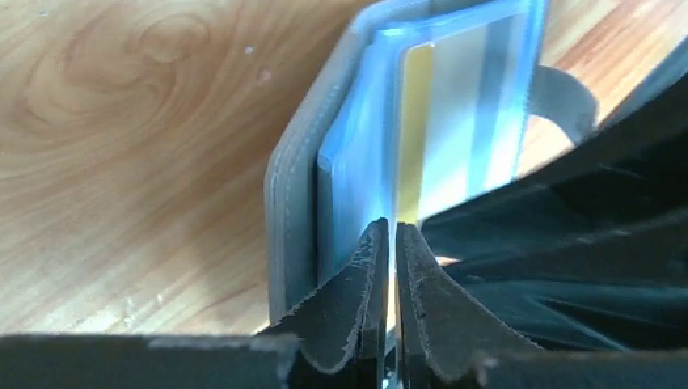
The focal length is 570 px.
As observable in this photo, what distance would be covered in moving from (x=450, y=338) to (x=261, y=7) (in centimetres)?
9.0

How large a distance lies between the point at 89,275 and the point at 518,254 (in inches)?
4.10

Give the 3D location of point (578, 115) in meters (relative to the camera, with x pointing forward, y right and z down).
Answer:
(0.212, 0.092, -0.031)

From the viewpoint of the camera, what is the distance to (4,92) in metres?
0.11

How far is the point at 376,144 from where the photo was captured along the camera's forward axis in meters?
0.16

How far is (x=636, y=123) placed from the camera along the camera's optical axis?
13.7cm

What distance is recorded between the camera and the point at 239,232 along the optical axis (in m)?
0.16

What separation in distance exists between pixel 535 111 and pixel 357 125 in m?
0.10

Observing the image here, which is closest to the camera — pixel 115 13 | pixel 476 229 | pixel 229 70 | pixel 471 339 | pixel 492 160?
pixel 471 339

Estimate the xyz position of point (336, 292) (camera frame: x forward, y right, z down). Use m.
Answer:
(0.097, -0.001, 0.016)

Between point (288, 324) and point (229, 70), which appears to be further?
point (229, 70)

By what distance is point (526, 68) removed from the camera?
0.661 ft

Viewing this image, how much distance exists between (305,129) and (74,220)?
2.16 inches

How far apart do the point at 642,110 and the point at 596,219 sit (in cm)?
3.2

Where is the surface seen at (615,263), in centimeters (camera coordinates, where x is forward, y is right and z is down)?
(12.3, 6.1, 1.6)

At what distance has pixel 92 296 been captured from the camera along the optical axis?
0.468 ft

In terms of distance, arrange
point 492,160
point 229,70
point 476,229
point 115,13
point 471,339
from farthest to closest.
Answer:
1. point 492,160
2. point 476,229
3. point 229,70
4. point 115,13
5. point 471,339

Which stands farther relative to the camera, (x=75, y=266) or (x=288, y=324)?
(x=75, y=266)

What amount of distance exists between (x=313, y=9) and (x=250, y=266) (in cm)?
7.7

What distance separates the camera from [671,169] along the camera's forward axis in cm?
13.4

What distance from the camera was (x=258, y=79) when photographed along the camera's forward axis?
0.465 feet

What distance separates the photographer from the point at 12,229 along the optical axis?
0.401ft

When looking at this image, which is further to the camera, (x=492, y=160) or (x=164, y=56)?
(x=492, y=160)
